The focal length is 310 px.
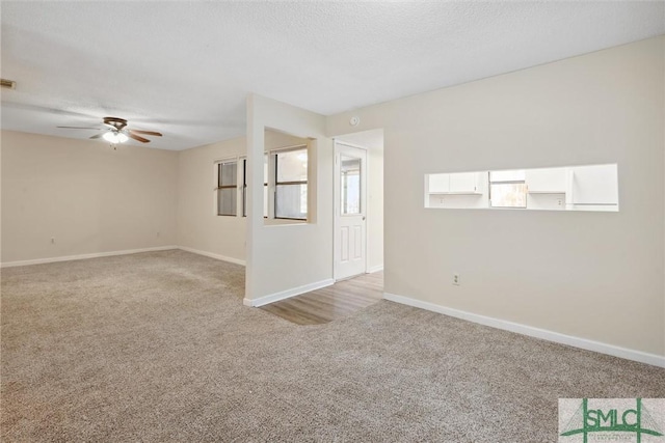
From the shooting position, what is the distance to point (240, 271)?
5.44m

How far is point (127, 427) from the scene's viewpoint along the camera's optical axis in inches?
64.4

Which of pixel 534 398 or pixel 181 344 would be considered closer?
pixel 534 398

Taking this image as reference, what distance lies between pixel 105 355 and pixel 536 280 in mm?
3709

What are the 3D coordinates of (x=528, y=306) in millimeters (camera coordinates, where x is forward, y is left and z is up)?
(2840, -1812, -788)

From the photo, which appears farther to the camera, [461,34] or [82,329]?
[82,329]

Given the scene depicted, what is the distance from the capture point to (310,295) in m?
4.09

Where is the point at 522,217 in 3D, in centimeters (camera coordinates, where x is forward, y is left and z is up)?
(286, -176, 4)

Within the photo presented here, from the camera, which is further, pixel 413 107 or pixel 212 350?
pixel 413 107

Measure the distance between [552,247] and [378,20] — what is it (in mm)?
2367

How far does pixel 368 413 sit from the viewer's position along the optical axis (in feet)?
5.81

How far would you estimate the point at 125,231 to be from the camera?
277 inches

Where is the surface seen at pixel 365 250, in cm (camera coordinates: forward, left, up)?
(531, -57, -50)

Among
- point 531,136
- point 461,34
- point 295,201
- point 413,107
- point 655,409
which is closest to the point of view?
point 655,409

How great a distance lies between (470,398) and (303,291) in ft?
8.54

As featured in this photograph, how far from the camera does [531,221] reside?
2.81 metres

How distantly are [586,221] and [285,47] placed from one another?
9.38 ft

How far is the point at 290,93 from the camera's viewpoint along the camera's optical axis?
3.54 metres

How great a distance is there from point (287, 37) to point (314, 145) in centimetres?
207

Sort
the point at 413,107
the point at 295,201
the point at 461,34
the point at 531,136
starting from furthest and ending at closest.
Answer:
the point at 295,201, the point at 413,107, the point at 531,136, the point at 461,34

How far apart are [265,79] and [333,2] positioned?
1.40 metres

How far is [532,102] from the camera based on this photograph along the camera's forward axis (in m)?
2.79

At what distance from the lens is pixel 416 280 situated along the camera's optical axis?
3594mm
